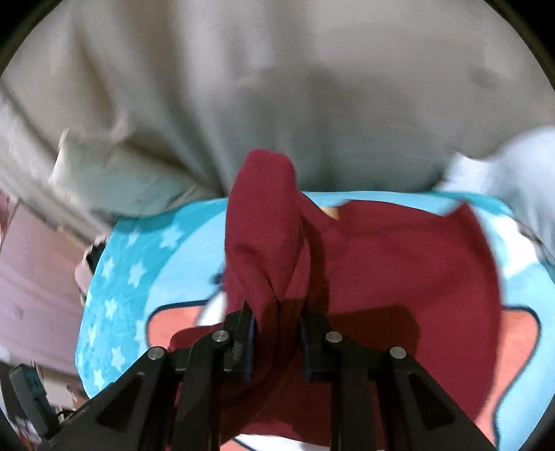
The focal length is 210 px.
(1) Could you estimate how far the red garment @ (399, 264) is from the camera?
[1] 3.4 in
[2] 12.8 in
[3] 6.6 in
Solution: [3] 6.6 in
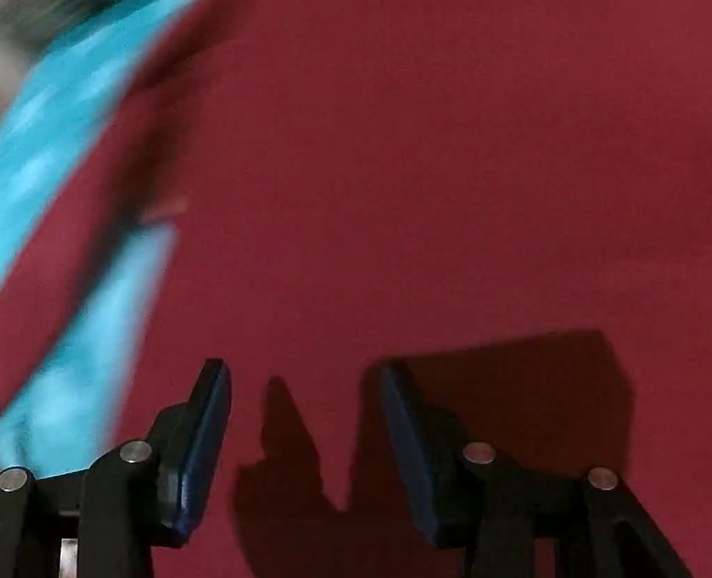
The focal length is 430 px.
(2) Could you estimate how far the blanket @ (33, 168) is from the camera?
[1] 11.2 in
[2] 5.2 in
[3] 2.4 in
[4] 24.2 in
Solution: [1] 11.2 in
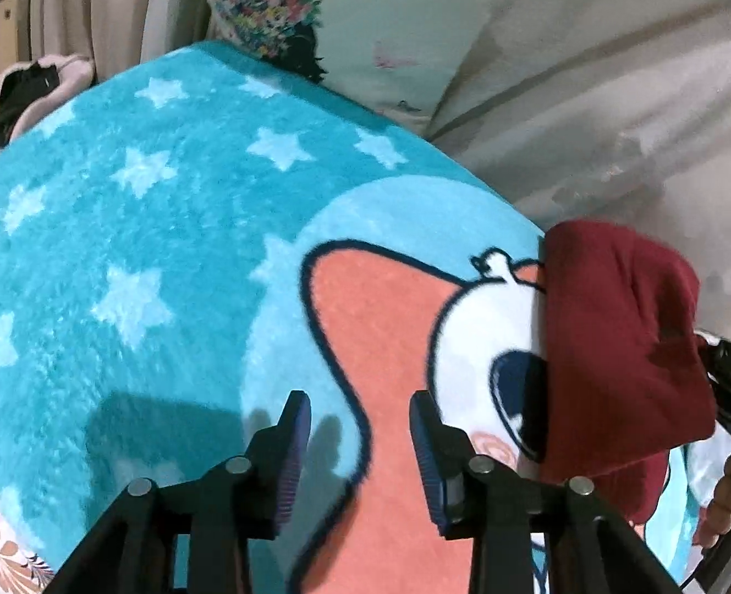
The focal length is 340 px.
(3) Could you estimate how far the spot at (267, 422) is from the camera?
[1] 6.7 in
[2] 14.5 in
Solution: [1] 6.7 in
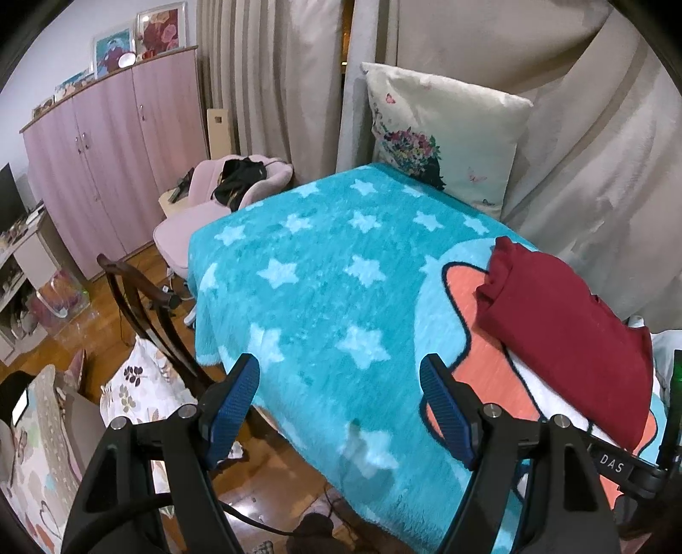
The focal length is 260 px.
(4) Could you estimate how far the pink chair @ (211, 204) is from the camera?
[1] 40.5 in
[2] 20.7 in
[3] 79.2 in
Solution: [1] 40.5 in
